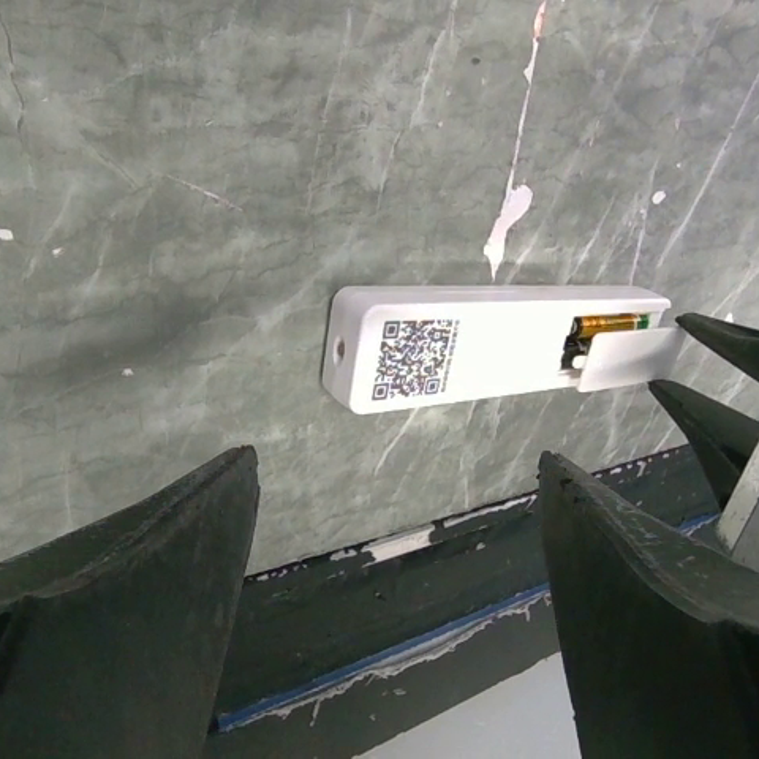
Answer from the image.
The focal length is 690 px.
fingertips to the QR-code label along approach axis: 5.8 cm.
